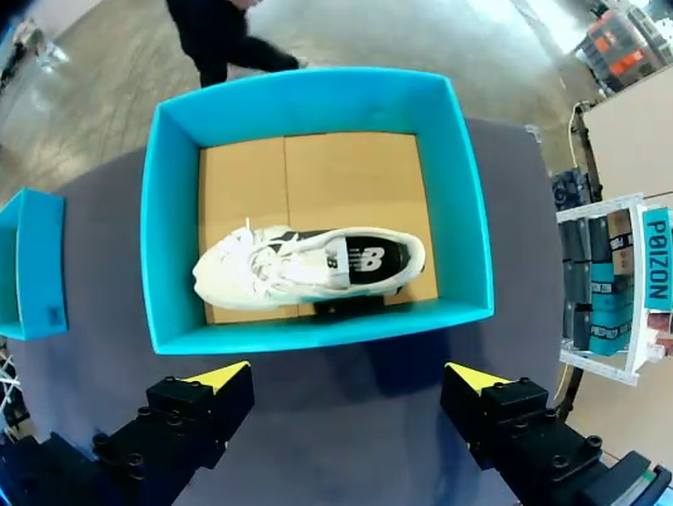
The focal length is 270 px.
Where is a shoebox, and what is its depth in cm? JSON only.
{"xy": [338, 174], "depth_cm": 37.9}
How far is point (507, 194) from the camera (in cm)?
41.4
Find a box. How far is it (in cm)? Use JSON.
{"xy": [329, 100], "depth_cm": 29.7}
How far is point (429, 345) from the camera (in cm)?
39.5
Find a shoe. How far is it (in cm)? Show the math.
Pixel: (274, 266)
Edges: (308, 232), (308, 302)
Size in pixels = 302 - 232 = 70 px
True size ~ 7.6 cm
Distance from the camera = focal length * true size / size in pixels = 270 * 7.6 / 70 = 29.3 cm
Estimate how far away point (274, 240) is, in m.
0.30
